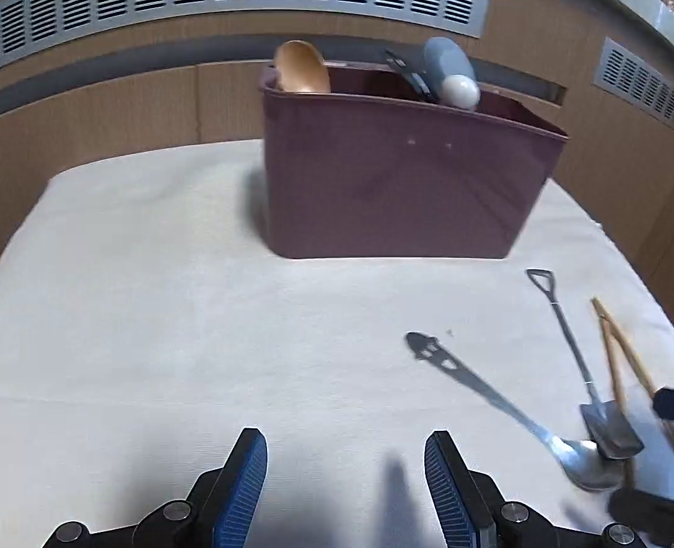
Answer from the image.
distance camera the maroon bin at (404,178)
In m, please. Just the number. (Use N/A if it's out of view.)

0.205

